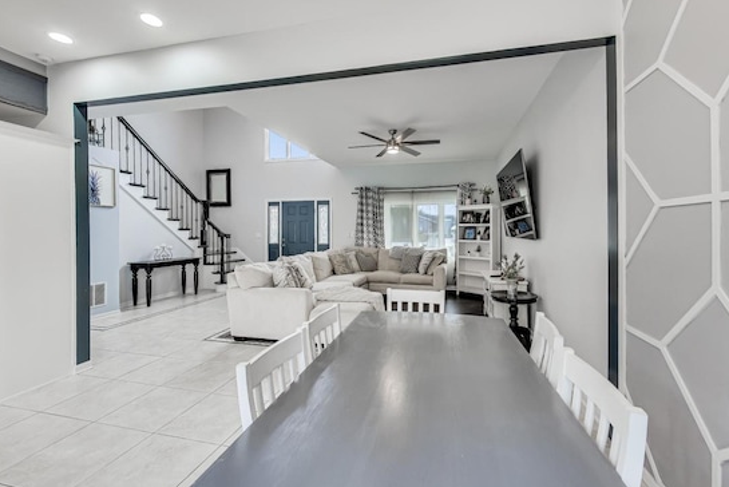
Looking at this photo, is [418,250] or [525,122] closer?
[525,122]

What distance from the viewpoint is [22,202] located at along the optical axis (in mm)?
2866

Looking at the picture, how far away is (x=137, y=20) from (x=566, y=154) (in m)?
3.32

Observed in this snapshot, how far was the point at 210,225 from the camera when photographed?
27.1 feet

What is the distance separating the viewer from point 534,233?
361cm

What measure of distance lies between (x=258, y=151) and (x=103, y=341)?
5.88 metres

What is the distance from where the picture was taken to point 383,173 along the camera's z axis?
7.95m

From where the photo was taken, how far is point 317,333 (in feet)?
5.49

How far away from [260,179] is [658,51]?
845 centimetres

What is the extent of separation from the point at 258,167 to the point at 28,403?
6978 mm

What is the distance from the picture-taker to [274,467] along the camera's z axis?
82 centimetres

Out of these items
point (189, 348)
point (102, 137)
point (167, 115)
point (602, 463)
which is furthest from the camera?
point (167, 115)

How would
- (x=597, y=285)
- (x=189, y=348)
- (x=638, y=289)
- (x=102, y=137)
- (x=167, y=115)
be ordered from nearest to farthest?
1. (x=638, y=289)
2. (x=597, y=285)
3. (x=189, y=348)
4. (x=102, y=137)
5. (x=167, y=115)

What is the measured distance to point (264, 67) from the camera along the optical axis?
2710 millimetres

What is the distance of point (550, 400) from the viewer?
1088mm

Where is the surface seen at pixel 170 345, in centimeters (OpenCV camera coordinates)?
(-205, 108, 401)

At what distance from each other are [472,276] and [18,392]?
248 inches

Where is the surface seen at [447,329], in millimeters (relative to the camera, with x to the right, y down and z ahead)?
(424, 434, 1860)

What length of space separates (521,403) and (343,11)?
2503 millimetres

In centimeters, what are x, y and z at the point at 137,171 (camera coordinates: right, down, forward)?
(-441, -141, 723)

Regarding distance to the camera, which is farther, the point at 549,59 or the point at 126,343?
the point at 126,343

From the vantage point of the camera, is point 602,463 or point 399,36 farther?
point 399,36

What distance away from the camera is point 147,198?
21.7ft
